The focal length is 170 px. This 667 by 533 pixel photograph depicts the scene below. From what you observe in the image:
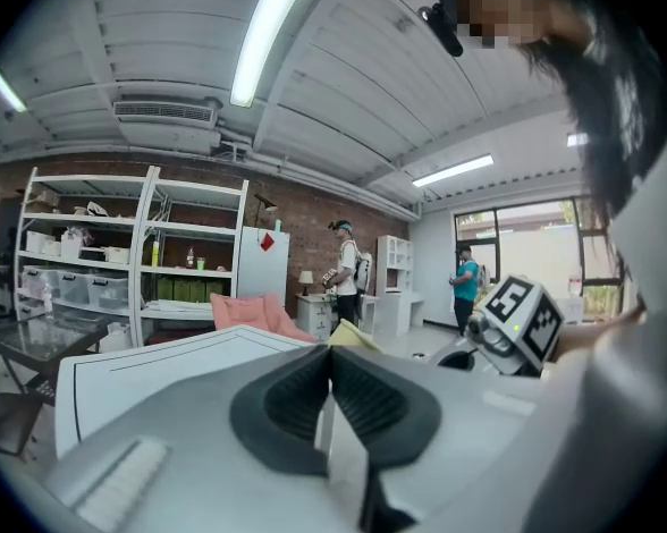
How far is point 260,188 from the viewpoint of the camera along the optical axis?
7.799 feet

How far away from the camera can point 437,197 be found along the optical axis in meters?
3.646

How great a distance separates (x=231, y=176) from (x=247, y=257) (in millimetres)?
1451

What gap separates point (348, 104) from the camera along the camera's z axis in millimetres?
1499

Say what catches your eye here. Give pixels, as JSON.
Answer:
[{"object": "table", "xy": [152, 369]}]

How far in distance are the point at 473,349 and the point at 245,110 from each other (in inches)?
105.85

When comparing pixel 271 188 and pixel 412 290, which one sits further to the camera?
pixel 412 290

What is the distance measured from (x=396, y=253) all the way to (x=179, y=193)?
3.863 metres

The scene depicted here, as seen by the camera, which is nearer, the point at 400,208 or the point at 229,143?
the point at 229,143

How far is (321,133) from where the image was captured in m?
1.981

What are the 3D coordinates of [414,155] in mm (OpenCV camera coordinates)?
(1228, -1650, 2158)

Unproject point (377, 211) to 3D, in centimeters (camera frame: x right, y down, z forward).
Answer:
(101.6, -127.2, 378.6)

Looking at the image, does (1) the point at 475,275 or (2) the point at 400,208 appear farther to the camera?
(2) the point at 400,208

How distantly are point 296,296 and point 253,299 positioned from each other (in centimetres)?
110.6

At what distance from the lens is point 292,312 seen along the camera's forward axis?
2.657 m

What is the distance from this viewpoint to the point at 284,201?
259.7 cm

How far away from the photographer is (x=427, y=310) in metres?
3.943

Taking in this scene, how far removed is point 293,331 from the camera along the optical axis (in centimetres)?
139.9
